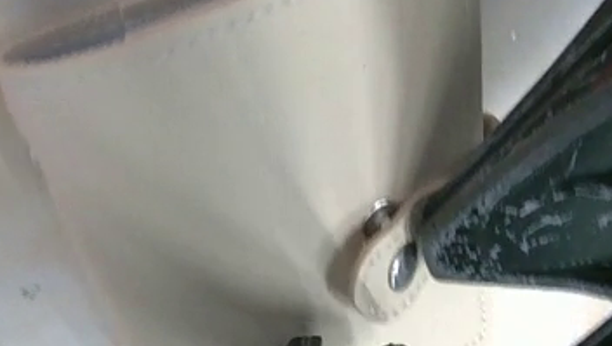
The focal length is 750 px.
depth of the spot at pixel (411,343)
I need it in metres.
0.168 metres

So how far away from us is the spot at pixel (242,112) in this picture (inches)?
4.5 inches

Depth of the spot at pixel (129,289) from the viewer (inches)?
5.0 inches

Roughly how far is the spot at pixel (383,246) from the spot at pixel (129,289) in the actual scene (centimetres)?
4.6 centimetres

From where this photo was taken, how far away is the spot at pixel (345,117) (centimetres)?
12.5 centimetres

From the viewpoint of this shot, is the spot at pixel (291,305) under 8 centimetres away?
nope

